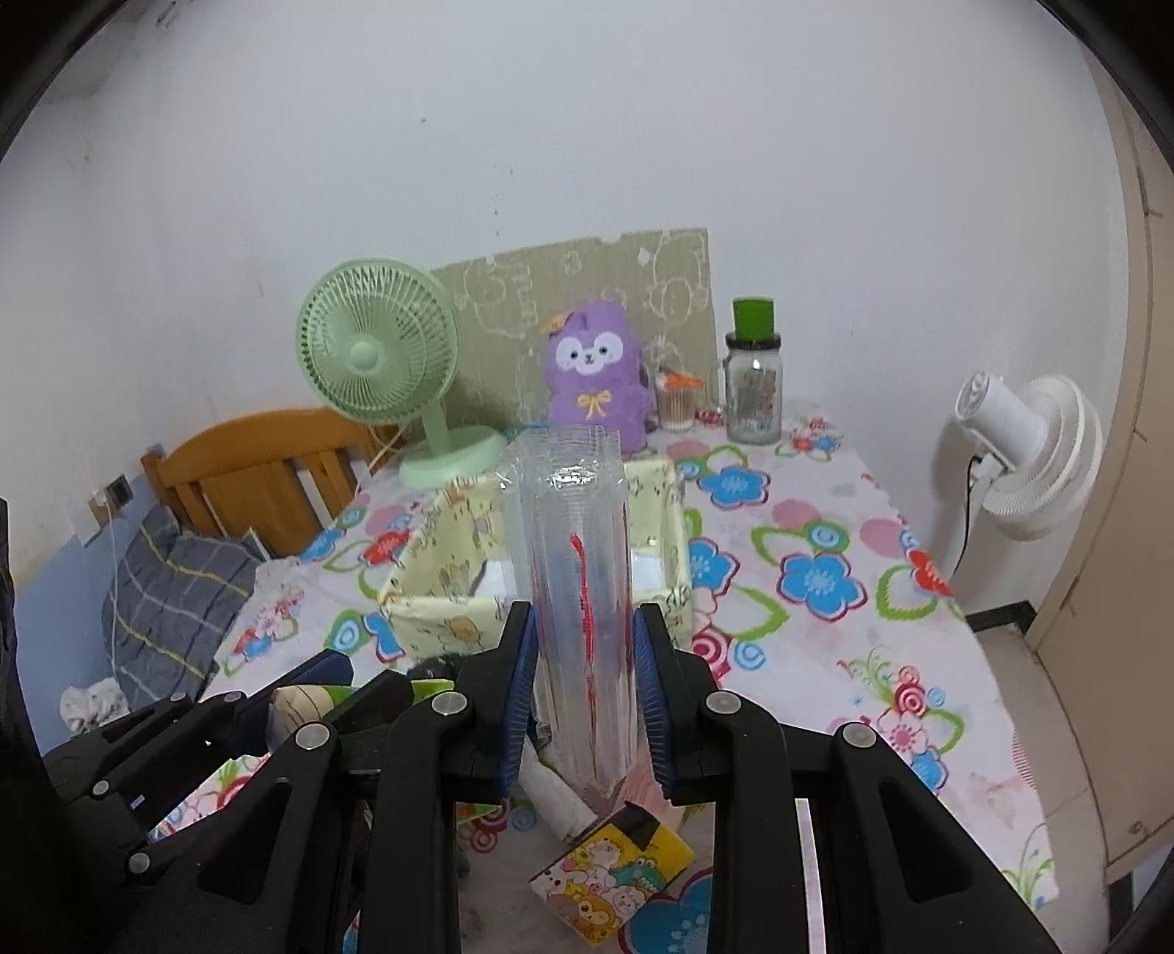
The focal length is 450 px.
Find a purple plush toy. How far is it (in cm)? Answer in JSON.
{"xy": [593, 349], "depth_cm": 58.2}
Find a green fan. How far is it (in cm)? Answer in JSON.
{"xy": [376, 326], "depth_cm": 44.4}
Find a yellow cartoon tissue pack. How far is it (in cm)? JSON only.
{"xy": [629, 859], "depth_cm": 17.2}
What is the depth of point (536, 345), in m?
0.673
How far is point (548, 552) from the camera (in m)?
0.101
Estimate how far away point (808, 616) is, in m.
0.318
